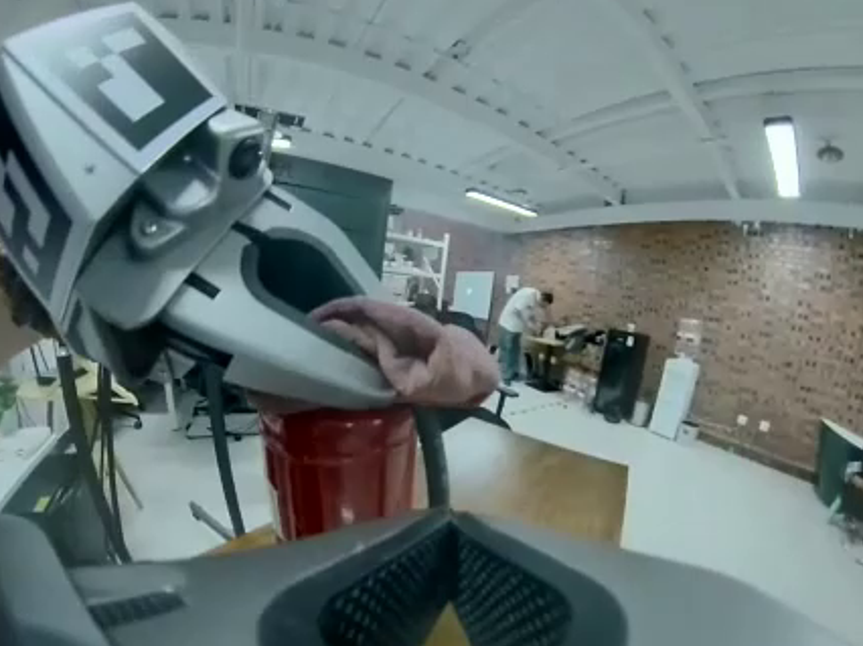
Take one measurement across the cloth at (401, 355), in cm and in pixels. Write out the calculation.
True size ≈ 3.5 cm
Edges: (390, 384), (419, 312)
Apparent size = √((419 − 390)² + (384 − 312)²) = 78 px
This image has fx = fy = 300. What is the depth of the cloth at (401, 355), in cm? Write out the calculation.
Distance = focal length × true size ÷ apparent size = 300 × 3.5 ÷ 78 = 13.5 cm
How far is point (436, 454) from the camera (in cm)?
18.4
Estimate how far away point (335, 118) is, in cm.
261.0
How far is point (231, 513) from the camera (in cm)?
97.1
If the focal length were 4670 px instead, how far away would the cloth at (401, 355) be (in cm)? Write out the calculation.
Distance = focal length × true size ÷ apparent size = 4670 × 3.5 ÷ 78 = 209.6 cm
